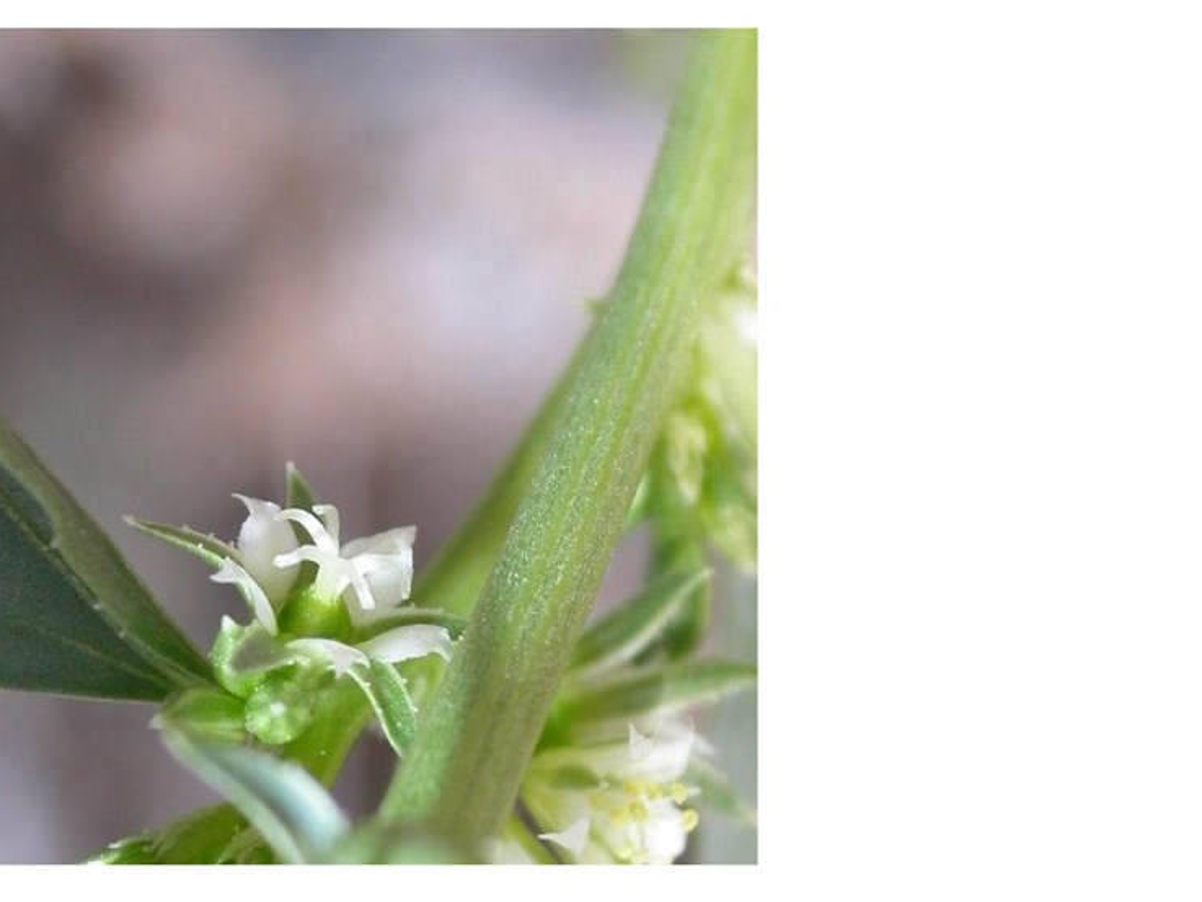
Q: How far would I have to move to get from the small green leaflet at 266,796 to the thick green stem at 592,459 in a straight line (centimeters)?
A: Somewhere around 1.2 centimeters.
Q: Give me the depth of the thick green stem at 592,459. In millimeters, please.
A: 67 millimeters from the camera.
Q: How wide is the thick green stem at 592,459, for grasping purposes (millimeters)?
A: It's about 2 millimeters across.
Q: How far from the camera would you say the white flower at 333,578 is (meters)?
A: Somewhere near 0.067 meters.
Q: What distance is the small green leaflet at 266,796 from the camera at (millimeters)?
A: Around 59 millimeters.
